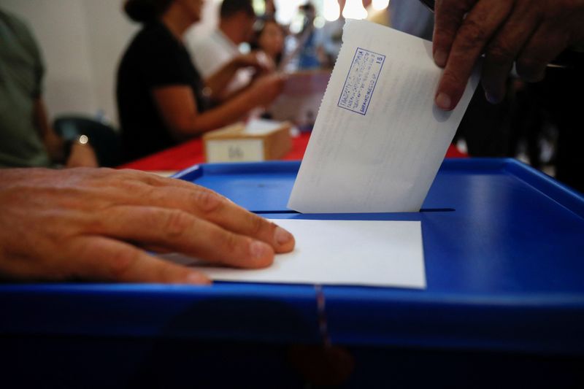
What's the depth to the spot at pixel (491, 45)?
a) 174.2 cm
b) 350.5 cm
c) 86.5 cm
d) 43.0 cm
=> d
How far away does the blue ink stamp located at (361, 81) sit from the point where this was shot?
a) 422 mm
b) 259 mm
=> a
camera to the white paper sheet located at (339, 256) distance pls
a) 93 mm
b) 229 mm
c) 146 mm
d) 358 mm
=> d
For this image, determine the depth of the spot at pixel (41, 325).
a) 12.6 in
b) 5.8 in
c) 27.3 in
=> a
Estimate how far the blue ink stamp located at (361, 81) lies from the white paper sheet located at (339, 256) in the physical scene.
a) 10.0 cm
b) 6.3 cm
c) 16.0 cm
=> c
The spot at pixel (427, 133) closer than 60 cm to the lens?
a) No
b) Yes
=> b
